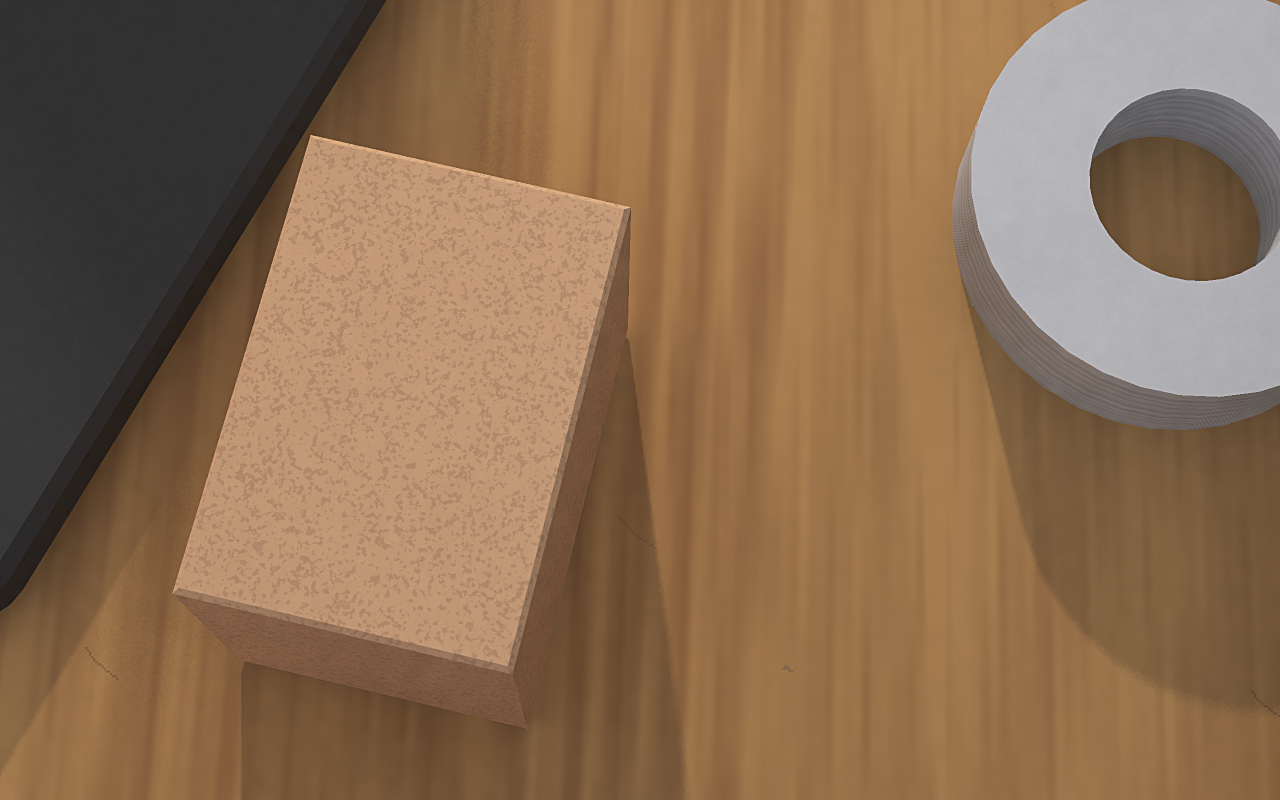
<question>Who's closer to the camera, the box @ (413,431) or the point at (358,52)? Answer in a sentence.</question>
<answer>Between the box @ (413,431) and the point at (358,52), the one closer to the camera is the box @ (413,431).</answer>
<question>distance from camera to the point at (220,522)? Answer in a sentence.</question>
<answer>As far as I can tell, the point at (220,522) is 27.9 cm from the camera.</answer>
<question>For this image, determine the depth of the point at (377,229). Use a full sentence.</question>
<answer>The distance from the camera to the point at (377,229) comes out to 29.1 cm.</answer>
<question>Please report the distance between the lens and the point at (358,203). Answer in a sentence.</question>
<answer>The distance from the camera to the point at (358,203) is 29.2 cm.</answer>
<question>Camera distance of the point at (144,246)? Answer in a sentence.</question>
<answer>In this image, the depth of the point at (144,246) is roughly 33.5 cm.</answer>
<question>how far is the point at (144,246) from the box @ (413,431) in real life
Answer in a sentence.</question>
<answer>In the real scene, the box @ (413,431) and the point at (144,246) are separated by 7.6 cm, point to point.</answer>
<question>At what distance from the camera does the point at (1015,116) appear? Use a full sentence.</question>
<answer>The distance from the camera to the point at (1015,116) comes out to 33.5 cm.</answer>
